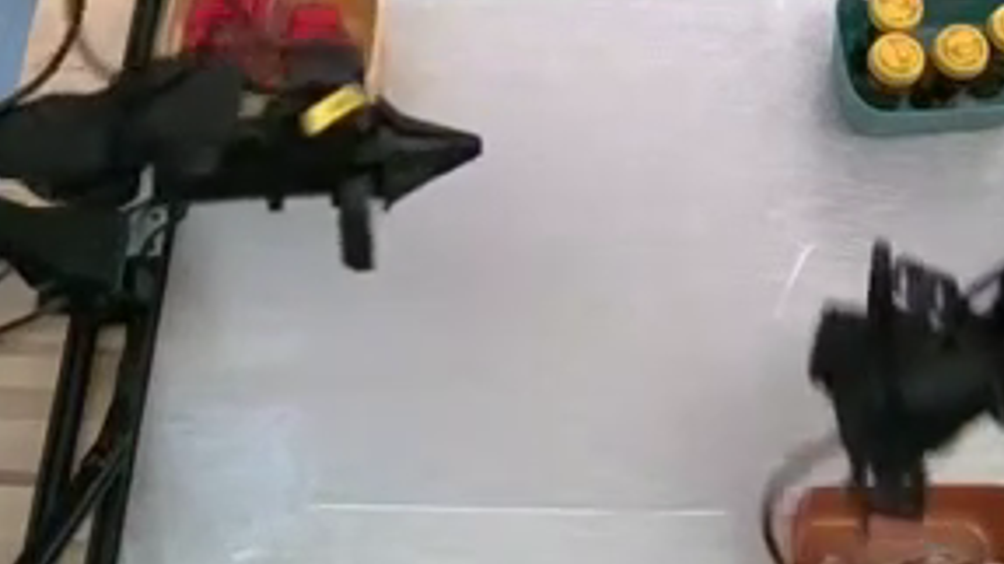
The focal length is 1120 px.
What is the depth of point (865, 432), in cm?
65.8
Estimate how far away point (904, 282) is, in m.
0.794
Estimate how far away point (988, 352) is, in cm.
63.6
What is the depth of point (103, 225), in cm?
92.1
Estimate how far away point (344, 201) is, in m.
0.681
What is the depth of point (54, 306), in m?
0.935
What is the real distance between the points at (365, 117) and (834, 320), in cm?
34.8
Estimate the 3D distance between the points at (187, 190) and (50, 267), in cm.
25.0
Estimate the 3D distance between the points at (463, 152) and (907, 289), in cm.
32.8
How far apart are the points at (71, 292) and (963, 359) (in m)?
0.691
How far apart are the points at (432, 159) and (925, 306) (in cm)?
36.2
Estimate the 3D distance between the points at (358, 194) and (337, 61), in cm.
8.8
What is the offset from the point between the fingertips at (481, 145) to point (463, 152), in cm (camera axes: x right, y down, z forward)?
-1.1, 0.5, -1.0
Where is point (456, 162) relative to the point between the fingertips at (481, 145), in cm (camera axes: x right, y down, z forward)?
-1.6, 1.2, -0.7
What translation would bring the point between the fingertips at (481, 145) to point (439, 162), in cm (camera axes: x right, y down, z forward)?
-2.7, 1.2, -1.4
